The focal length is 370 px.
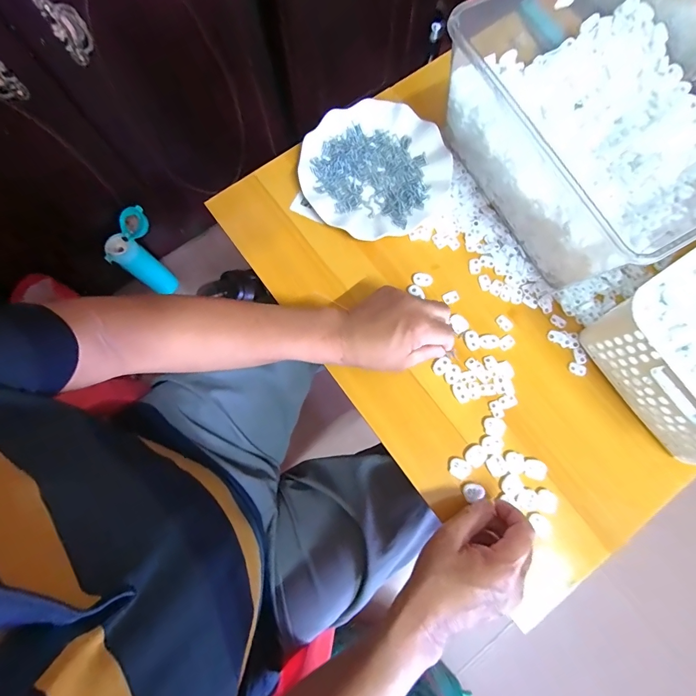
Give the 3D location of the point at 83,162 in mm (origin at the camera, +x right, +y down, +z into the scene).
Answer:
(-476, -334, 671)

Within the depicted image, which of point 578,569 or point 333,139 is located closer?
point 578,569

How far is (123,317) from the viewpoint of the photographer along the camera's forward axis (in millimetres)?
330

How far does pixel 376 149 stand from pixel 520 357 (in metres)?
0.314

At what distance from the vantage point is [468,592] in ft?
1.021

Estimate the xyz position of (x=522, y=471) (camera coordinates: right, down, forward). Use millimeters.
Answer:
(188, 132, 402)

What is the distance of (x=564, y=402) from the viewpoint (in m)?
0.418

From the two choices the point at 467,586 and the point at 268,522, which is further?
the point at 268,522

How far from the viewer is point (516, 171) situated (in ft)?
1.307

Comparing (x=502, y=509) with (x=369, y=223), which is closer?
(x=502, y=509)

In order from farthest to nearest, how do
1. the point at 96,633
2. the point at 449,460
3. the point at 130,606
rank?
1. the point at 449,460
2. the point at 130,606
3. the point at 96,633

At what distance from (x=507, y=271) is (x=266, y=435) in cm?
39.3

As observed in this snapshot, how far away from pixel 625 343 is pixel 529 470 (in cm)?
15.9

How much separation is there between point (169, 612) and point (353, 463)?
0.260 m

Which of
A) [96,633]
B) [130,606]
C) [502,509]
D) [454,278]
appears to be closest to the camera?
[96,633]

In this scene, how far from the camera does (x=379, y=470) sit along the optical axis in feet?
1.500

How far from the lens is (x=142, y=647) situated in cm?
23.0

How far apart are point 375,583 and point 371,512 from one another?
0.085m

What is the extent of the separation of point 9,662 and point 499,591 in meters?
0.317

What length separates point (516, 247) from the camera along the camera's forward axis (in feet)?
1.476

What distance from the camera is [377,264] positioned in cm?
45.2

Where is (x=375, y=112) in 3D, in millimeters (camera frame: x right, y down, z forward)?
(35, -302, 478)

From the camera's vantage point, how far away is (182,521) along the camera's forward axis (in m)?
0.335
